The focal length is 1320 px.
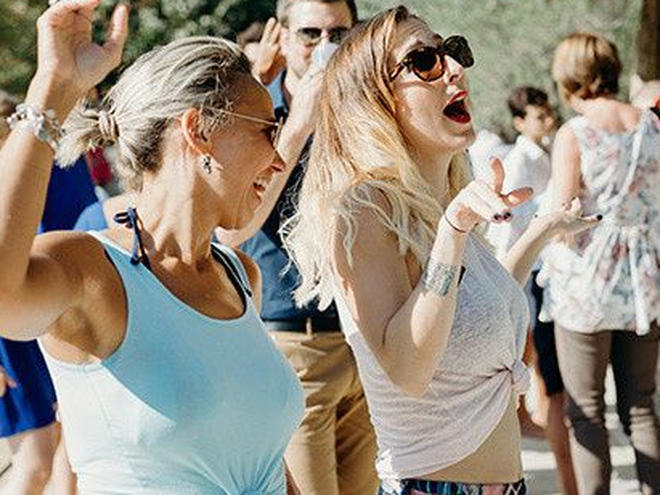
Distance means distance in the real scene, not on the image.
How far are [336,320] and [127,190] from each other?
1.60m

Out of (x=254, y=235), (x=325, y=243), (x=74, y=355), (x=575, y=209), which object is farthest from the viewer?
(x=254, y=235)

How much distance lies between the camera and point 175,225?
2371mm

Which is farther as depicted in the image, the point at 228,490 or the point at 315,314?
the point at 315,314

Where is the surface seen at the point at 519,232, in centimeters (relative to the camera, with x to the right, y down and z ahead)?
(89, -7, 621)

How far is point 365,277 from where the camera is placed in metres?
2.48

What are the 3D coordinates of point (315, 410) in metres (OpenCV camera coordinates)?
(-0.04, 0.49, 3.98)

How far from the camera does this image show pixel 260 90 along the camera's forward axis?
241 centimetres

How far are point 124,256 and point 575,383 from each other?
3103 mm

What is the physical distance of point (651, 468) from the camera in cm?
500

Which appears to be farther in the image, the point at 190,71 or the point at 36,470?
the point at 36,470

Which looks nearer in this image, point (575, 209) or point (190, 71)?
point (190, 71)

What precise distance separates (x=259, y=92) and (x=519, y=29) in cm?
1321

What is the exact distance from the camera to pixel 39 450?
4.64 m

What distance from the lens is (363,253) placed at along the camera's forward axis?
2.49 meters

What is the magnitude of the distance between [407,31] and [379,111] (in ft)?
0.58

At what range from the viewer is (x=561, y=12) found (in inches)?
595

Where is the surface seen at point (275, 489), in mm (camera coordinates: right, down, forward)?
(-100, 440, 2417)

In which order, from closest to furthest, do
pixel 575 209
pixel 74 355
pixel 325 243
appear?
pixel 74 355 → pixel 325 243 → pixel 575 209

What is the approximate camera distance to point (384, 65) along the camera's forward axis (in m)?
2.64

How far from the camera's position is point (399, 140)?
2.62m

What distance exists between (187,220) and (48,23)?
21.9 inches

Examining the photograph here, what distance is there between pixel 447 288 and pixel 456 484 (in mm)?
463
